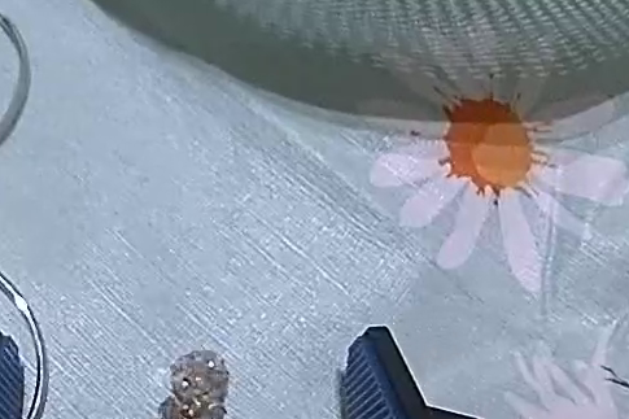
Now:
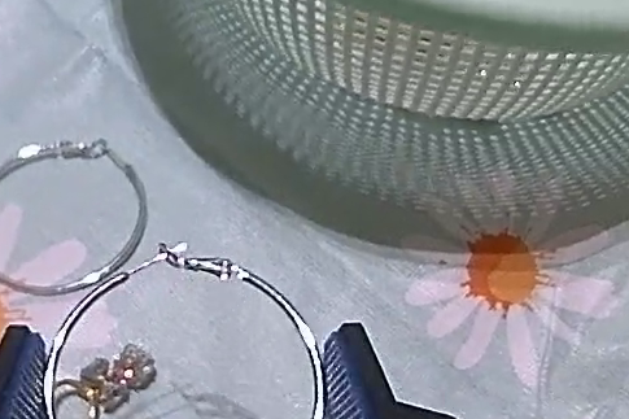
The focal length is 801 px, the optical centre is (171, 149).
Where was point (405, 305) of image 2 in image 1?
[370, 187]
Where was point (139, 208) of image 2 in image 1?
[19, 70]
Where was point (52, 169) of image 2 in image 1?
out of view
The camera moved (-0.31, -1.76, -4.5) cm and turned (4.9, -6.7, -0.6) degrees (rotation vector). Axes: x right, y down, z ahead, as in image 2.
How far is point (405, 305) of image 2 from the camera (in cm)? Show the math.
Same point in image 1: (370, 187)
Lens distortion: too large to triangulate
Estimated depth ≈ 18.1 cm
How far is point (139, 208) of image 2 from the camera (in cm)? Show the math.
Same point in image 1: (19, 70)
Lens distortion: small
Without the rotation = (19, 70) rotated by (-4.9, 6.7, 0.6) degrees = (115, 138)
Parallax in y = 138 − 208 = -70 px
Pixels from centre = 138 − 149 = -11 px
Depth = (focal length × move down − pixels from centre × move ahead) / parallax = (801 × (-1.76) − (-11) × (-4.5)) / (-70) = (-1409.76 − 49.5) / (-70) = -1459.26 / (-70) = 20.8 cm
